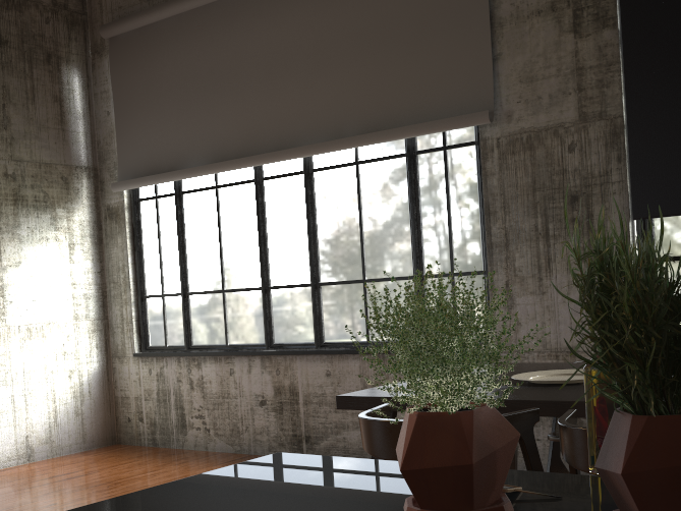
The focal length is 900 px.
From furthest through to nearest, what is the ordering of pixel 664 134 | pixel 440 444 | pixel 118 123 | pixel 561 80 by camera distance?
pixel 118 123, pixel 561 80, pixel 664 134, pixel 440 444

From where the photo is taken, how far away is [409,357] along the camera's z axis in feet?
3.19

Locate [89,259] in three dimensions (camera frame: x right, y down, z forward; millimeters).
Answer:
(-2716, 41, 9746)

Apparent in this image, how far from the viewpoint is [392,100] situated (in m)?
7.58

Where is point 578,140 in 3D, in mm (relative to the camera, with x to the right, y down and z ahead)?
(1739, -833, 6652)

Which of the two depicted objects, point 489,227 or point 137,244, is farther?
point 137,244

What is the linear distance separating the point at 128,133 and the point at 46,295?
1.90 meters

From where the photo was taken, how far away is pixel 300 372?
27.1 ft

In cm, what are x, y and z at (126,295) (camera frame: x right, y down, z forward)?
(-230, 43, 970)

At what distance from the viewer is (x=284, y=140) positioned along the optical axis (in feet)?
27.2

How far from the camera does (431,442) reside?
0.96 metres

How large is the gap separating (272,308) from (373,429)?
499 centimetres

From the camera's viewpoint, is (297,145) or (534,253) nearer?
(534,253)

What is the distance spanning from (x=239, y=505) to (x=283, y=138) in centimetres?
733

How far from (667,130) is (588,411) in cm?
559

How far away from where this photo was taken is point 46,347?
9221 mm

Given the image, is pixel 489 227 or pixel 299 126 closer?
pixel 489 227

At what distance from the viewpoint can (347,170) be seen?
26.4 ft

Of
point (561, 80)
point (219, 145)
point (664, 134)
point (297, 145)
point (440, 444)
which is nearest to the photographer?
point (440, 444)

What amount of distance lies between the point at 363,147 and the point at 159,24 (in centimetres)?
281

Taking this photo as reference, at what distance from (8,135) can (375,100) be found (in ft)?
12.7

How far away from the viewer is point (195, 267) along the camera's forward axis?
9202 mm

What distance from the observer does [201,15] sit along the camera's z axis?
8908 mm
